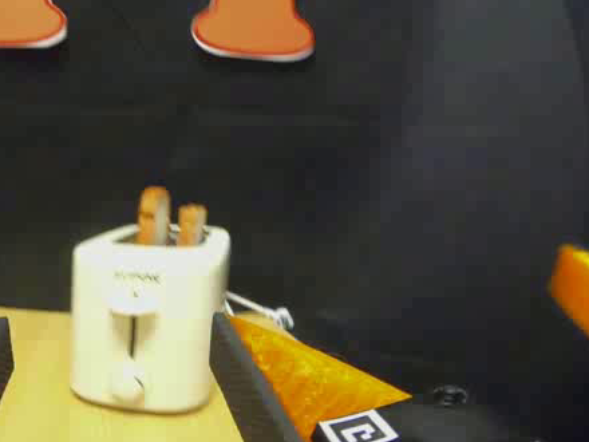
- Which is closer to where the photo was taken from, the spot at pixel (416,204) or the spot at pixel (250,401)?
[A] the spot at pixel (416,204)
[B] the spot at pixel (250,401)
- [B] the spot at pixel (250,401)
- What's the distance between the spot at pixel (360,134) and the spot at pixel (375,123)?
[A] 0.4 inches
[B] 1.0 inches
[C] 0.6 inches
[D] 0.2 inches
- [B] 1.0 inches
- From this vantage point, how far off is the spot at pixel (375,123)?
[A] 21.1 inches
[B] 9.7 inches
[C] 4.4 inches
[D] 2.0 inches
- [A] 21.1 inches
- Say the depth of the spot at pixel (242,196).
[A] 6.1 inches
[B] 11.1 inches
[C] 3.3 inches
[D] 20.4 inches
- [D] 20.4 inches
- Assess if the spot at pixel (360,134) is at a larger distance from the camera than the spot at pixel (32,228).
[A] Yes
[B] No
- [A] Yes
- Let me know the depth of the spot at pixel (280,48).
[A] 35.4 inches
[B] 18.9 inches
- [B] 18.9 inches
